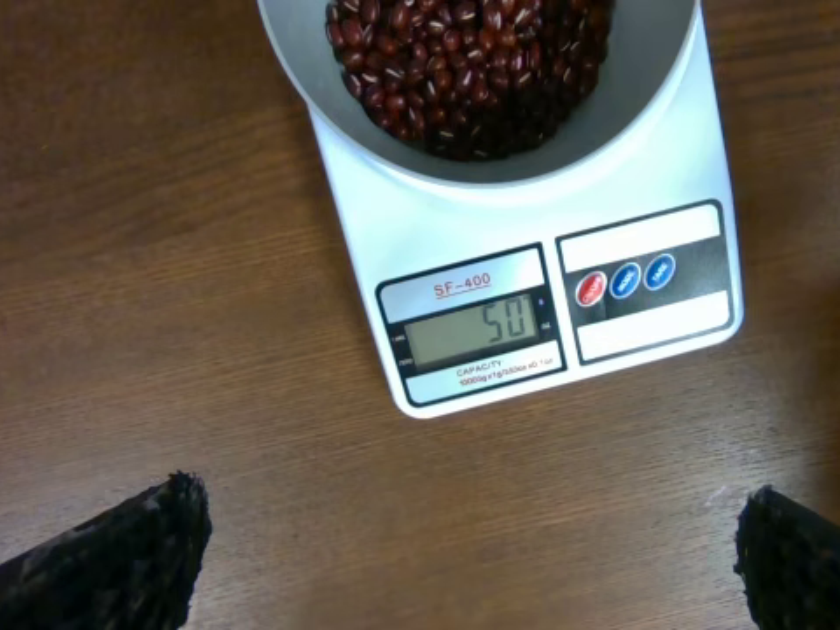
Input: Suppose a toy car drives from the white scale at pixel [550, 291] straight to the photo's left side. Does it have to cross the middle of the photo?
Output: Yes.
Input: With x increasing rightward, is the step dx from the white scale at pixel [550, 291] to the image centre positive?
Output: No.
